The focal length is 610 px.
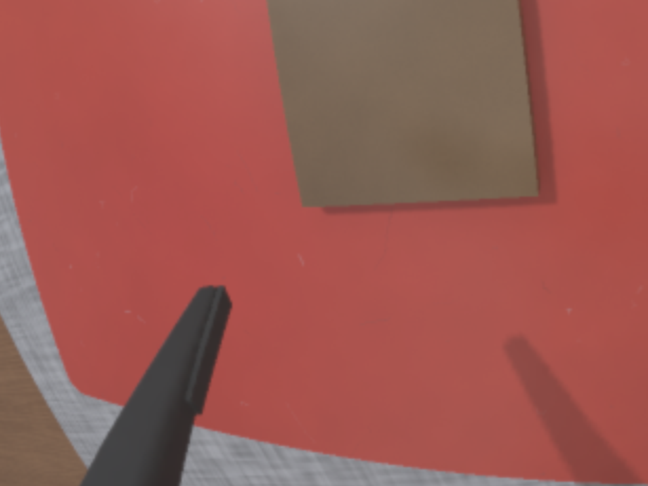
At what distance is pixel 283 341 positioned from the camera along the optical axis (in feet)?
0.711

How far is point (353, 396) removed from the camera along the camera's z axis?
0.214m

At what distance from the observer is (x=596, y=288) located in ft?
0.530

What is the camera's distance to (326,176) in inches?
6.90

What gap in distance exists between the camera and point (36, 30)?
21.6 cm

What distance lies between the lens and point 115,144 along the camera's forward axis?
0.217 metres

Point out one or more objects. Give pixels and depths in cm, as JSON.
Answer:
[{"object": "tile", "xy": [406, 72], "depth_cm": 15.4}]
